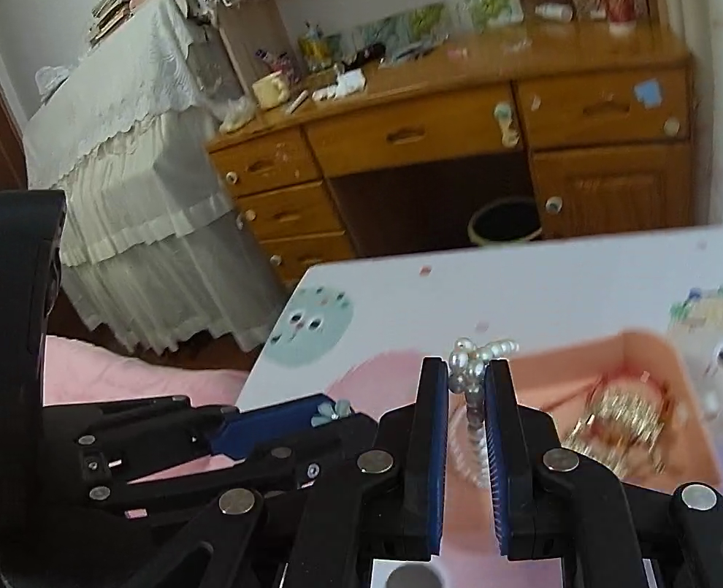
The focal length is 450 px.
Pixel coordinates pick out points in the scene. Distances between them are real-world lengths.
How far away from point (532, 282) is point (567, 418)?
157 millimetres

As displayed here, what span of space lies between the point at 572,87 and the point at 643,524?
0.823 metres

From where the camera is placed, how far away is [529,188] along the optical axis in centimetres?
125.7

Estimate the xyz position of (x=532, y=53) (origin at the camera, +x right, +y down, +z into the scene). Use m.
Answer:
(0.323, -0.483, 0.756)

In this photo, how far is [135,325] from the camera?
1.774m

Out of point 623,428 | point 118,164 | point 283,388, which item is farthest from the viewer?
point 118,164

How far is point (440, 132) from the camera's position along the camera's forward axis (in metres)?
0.871

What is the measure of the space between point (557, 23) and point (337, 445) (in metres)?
1.188

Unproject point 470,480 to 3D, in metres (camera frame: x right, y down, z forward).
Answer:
(0.071, 0.131, 0.289)

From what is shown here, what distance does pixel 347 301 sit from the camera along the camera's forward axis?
0.505 meters

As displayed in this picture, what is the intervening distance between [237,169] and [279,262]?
1.069 ft

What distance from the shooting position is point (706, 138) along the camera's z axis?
23.86 inches

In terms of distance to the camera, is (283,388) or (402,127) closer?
(283,388)

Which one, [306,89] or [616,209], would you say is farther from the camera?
[306,89]

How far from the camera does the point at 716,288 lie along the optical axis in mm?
302

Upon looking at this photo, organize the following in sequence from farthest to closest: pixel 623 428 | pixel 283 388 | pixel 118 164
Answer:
pixel 118 164, pixel 283 388, pixel 623 428

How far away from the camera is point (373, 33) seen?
1272mm

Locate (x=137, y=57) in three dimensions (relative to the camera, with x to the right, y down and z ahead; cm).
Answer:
(-74.6, -69.9, 113.9)

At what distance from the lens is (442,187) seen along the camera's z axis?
1.355 m

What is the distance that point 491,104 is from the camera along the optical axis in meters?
0.781

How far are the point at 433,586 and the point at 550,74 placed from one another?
794mm

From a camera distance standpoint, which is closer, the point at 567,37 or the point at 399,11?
the point at 567,37

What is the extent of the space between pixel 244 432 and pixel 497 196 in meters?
1.279
